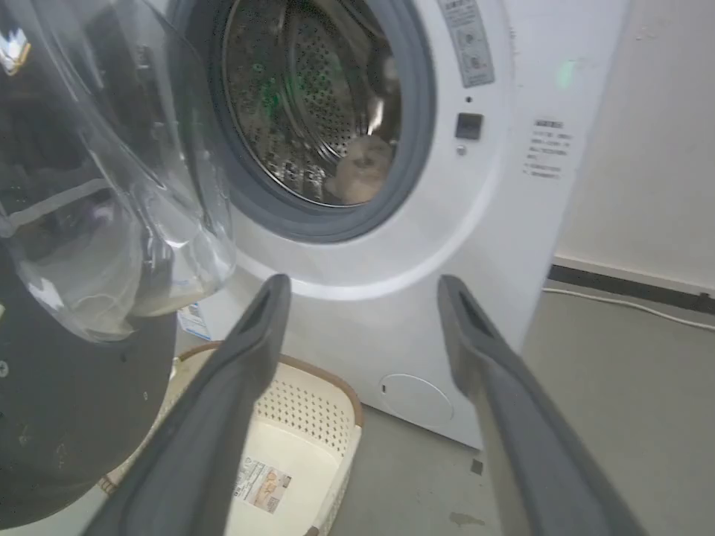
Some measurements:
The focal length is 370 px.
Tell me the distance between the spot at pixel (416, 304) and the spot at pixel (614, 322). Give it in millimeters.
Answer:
622
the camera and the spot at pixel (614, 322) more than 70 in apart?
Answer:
nope
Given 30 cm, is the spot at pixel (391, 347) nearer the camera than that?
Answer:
nope
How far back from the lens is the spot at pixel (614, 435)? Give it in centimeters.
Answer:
59.0
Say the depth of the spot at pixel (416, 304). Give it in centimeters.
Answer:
44.2
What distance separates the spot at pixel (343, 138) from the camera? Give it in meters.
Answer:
0.807
